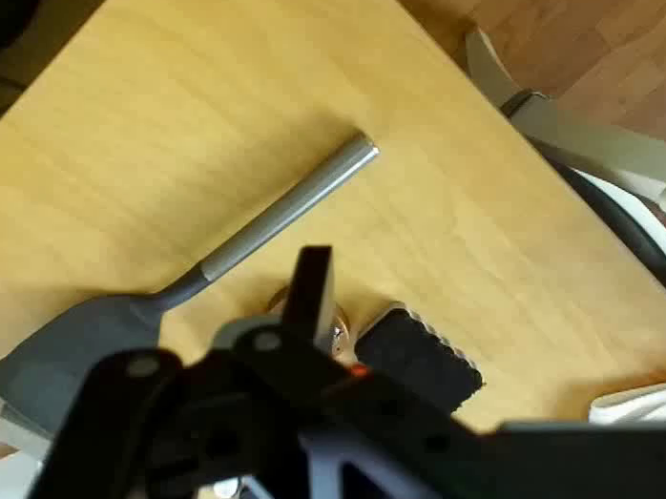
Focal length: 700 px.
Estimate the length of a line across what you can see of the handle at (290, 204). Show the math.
Physical size ≈ 21.3 cm
Endpoints: (159, 308), (371, 141)
Size in the image = sqrt((371 - 159)^2 + (308 - 141)^2) = 270 px
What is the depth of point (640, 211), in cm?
74.2
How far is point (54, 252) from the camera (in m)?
0.529
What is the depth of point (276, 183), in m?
0.521
